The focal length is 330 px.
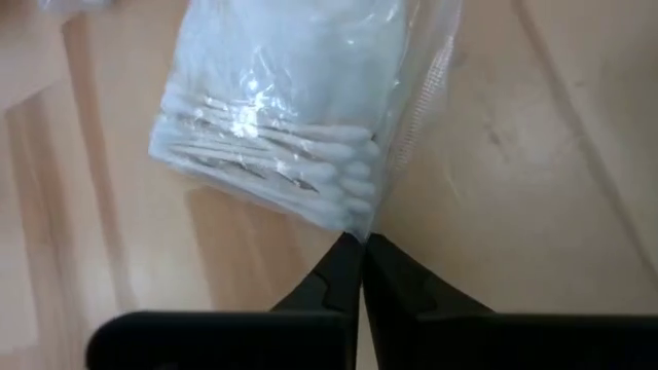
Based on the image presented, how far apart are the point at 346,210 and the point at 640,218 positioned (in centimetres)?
8.0

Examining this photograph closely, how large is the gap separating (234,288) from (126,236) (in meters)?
0.05

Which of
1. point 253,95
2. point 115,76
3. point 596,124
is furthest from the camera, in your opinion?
point 115,76

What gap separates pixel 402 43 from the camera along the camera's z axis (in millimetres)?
105

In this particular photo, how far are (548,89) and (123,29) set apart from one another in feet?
0.54

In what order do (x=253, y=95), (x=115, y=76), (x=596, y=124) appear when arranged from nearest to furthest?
(x=596, y=124) → (x=253, y=95) → (x=115, y=76)

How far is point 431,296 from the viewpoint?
0.211 feet

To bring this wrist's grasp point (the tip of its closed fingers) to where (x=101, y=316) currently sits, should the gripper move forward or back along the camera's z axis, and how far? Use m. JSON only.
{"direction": "forward", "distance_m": 0.025}

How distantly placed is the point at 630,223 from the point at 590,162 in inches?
0.74

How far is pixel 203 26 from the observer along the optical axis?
0.12m

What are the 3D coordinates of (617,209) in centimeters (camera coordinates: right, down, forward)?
(7.8, 0.6, 9.0)

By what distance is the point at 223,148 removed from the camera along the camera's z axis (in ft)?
0.39

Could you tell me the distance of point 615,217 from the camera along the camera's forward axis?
0.294 feet

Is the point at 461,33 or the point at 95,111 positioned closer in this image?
the point at 461,33

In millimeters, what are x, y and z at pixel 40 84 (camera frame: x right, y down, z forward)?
(-134, -47, 153)

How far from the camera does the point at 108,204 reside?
0.450 feet

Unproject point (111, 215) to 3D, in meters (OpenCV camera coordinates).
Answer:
(-0.090, 0.012, 0.136)

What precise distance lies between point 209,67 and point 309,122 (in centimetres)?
4.3

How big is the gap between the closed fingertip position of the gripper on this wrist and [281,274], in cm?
3.0

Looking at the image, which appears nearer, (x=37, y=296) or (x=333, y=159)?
(x=333, y=159)

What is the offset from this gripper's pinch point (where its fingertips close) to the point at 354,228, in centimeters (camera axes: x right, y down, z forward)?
(-0.3, -0.5, -0.1)

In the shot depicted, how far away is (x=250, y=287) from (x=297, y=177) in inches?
1.68

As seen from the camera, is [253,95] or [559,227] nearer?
[559,227]

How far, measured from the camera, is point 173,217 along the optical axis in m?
0.13

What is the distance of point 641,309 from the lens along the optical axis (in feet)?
0.28

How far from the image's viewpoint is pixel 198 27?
0.12 m

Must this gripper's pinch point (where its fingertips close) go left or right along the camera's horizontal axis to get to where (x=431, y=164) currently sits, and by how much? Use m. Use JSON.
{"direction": "right", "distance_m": 0.021}
